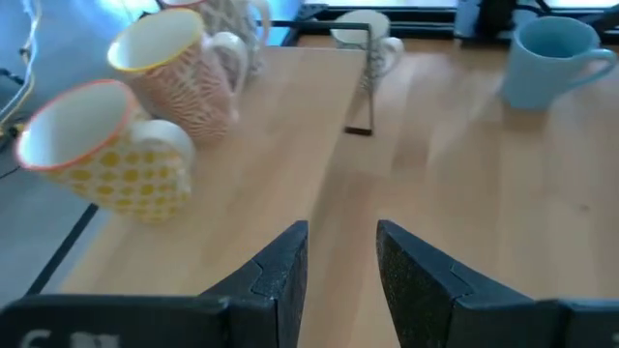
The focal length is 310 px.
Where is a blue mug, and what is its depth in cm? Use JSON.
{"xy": [555, 42], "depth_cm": 42.4}
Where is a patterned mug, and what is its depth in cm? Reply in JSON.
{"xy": [114, 154], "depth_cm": 20.7}
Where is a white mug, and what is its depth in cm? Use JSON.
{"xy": [351, 39], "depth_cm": 45.0}
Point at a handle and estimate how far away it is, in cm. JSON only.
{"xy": [392, 43], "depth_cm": 46.0}
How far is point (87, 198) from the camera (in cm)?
22.7
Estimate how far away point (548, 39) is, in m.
0.426
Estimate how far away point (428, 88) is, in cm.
52.0
